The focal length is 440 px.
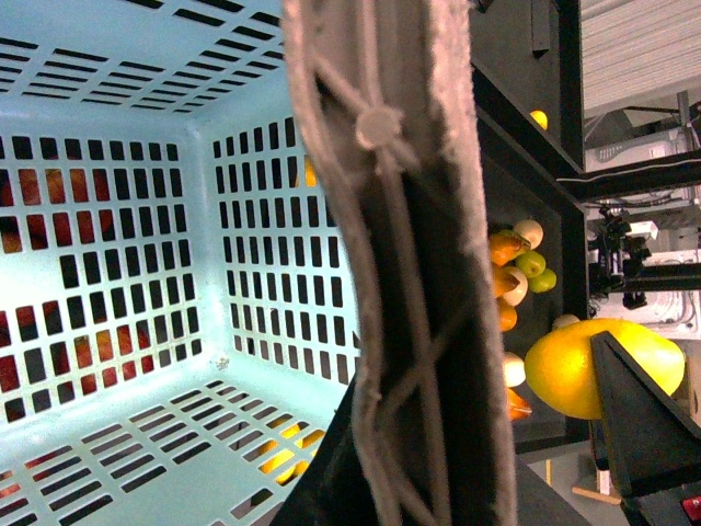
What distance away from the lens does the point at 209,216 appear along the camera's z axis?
0.34m

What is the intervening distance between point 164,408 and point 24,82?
21.4 centimetres

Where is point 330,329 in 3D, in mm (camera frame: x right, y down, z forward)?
(-13, 40, 290)

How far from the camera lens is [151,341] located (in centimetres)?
31.5

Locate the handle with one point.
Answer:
(405, 275)

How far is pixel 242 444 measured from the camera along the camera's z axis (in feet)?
0.89

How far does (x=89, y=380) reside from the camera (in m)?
0.29

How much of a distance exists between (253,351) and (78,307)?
127mm

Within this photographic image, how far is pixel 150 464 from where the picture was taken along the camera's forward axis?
9.89 inches

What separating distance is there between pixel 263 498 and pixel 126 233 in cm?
19.6

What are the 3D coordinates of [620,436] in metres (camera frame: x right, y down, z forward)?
(0.140, 0.087, 0.224)

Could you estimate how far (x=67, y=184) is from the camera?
0.878ft

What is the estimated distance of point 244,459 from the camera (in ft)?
0.83

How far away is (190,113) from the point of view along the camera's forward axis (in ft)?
0.98

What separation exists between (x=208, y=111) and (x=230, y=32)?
11.0 centimetres
